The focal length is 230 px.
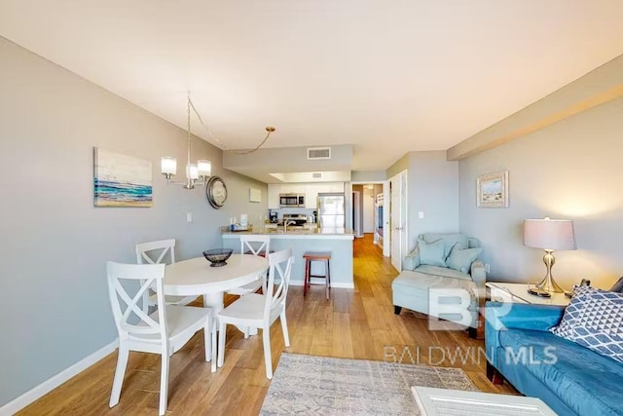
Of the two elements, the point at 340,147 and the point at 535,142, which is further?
the point at 340,147

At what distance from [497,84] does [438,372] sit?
236cm

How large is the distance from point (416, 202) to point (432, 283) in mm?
1797

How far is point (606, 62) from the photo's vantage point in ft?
5.26

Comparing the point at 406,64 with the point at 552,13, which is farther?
the point at 406,64

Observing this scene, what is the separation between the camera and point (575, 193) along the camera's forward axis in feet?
6.79

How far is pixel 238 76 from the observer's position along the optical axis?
1.84 meters

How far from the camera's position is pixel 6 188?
1.46 m

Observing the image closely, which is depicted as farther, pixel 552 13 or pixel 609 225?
pixel 609 225

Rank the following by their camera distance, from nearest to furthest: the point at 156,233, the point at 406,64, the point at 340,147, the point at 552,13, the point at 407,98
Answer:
the point at 552,13 < the point at 406,64 < the point at 407,98 < the point at 156,233 < the point at 340,147

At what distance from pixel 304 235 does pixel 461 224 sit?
263 cm

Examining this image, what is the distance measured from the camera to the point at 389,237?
604 centimetres

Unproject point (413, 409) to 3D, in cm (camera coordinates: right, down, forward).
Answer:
(64, 128, 149)

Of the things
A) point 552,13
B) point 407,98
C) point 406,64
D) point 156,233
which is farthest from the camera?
point 156,233

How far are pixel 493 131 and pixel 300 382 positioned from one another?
335 cm

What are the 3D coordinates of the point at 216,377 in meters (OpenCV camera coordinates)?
(-0.72, 1.29, 1.79)

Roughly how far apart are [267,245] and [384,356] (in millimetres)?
1721

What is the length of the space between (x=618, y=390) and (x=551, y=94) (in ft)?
7.07

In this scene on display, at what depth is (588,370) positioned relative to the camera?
1.23m

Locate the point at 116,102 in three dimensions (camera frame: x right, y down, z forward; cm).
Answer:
(-181, -97, 217)

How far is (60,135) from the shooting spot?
1.75m

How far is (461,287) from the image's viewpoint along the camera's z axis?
2506 mm

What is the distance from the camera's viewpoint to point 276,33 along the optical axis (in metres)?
1.39
